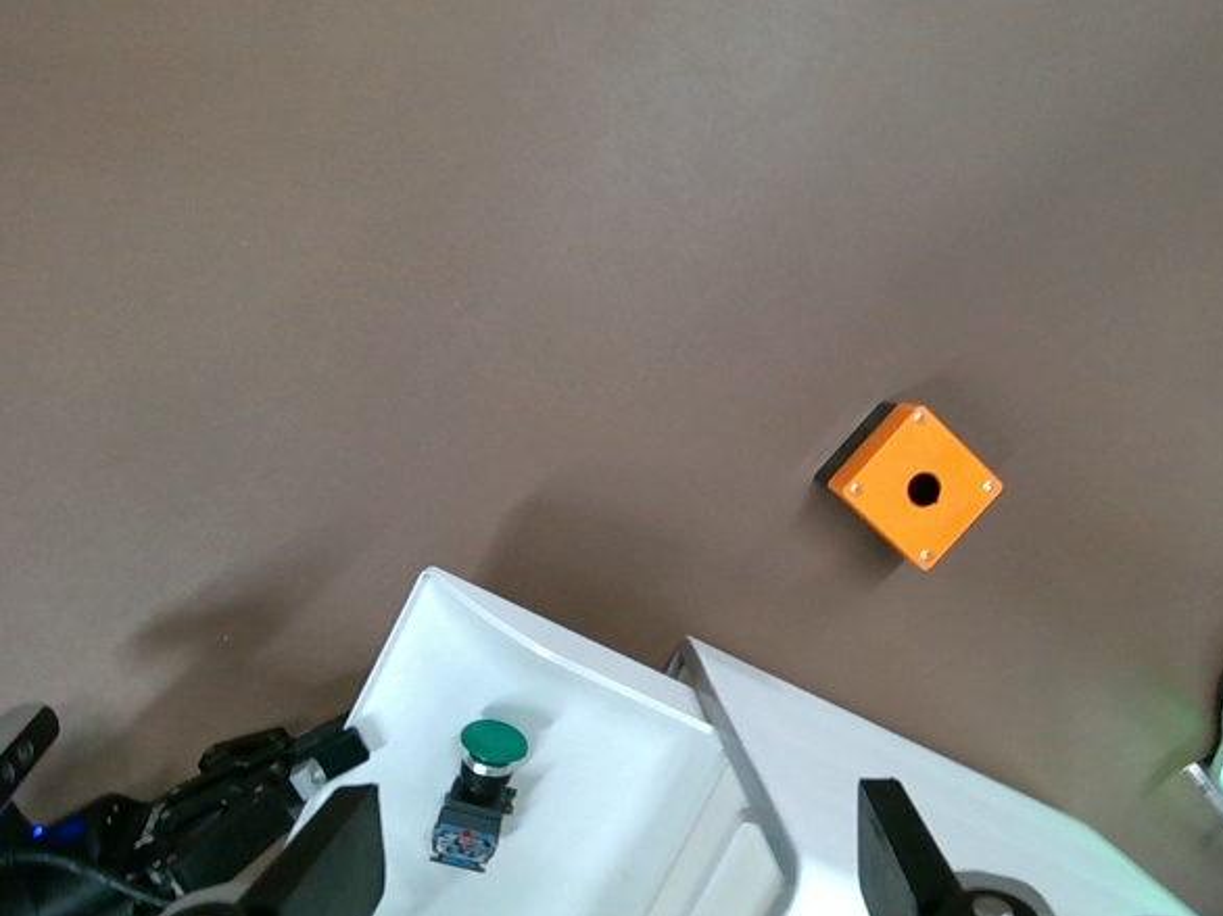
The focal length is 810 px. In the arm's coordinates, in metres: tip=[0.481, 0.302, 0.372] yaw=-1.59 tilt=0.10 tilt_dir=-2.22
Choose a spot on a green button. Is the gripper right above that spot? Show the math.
Green button: pixel (493, 743)
Where the gripper would land: (605, 495)
Offset right in the image ≈ -0.067 m
Offset up in the image ≈ -0.120 m
Image right, in the arm's axes = (cos(yaw), sin(yaw)) = (cos(-1.59), sin(-1.59)) = (-0.019, -1.000)
Image up, in the arm's axes = (-sin(yaw), cos(yaw)) = (1.000, -0.019)
Move = offset right * image right + offset up * image up = -0.067 * (-0.019, -1.000) + (-0.120) * (1.000, -0.019) = (-0.119, 0.069) m
Target = tip + move = (0.481, 0.302) + (-0.119, 0.069) = (0.362, 0.371) m
Length of the move = sqrt((-0.119)^2 + 0.069^2) = 0.138 m
Lined up (within 0.02 m)? 0.138 >= 0.02, so no
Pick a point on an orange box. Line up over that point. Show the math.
Orange box: pixel (902, 472)
Where the gripper would land: (605, 495)
Offset right in the image ≈ 0.178 m
Offset up in the image ≈ 0.019 m
Image right, in the arm's axes = (cos(yaw), sin(yaw)) = (cos(-1.59), sin(-1.59)) = (-0.019, -1.000)
Image up, in the arm's axes = (-sin(yaw), cos(yaw)) = (1.000, -0.019)
Move = offset right * image right + offset up * image up = 0.178 * (-0.019, -1.000) + 0.019 * (1.000, -0.019) = (0.016, -0.178) m
Target = tip + move = (0.481, 0.302) + (0.016, -0.178) = (0.497, 0.124) m
Length of the move = sqrt(0.016^2 + (-0.178)^2) = 0.179 m
Already lined up (within 0.02 m)? 0.179 >= 0.02, so no
